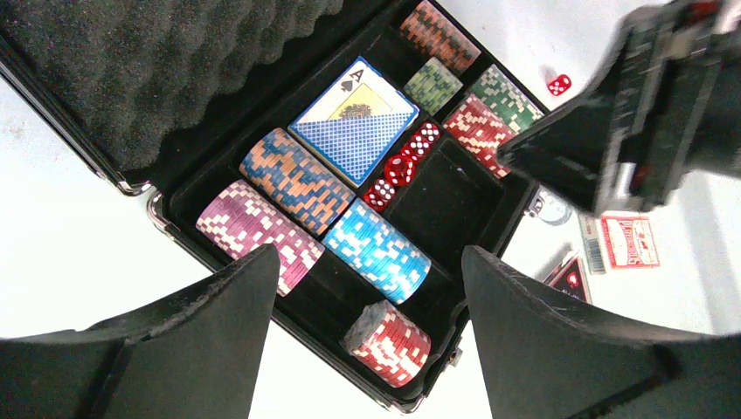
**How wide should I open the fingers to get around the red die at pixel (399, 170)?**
2.4 cm

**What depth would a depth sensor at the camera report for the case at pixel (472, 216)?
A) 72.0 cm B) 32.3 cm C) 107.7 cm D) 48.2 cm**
B)

